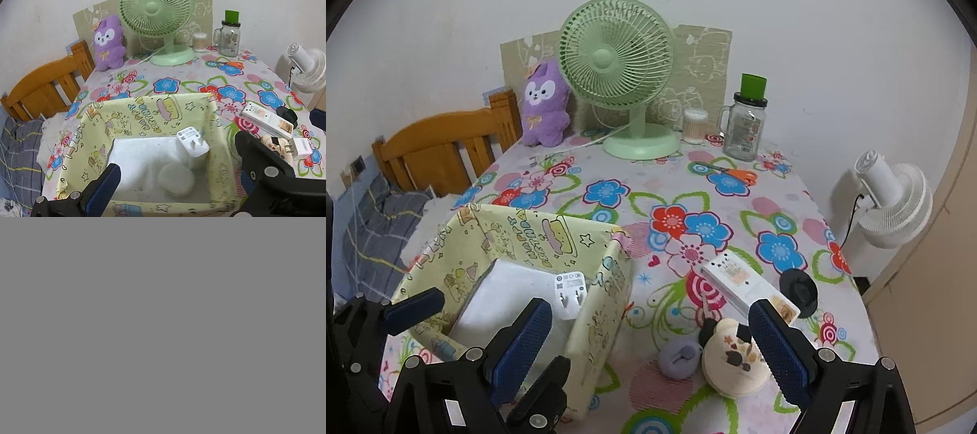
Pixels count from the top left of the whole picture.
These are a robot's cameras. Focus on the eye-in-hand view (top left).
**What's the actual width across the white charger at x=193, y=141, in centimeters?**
about 2.9 centimeters

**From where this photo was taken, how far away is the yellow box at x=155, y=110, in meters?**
about 0.216 meters

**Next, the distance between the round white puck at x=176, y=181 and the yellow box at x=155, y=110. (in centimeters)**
about 10.9 centimeters

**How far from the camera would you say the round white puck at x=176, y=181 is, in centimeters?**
about 19.2 centimeters

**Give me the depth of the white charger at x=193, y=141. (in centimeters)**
about 19.3 centimeters

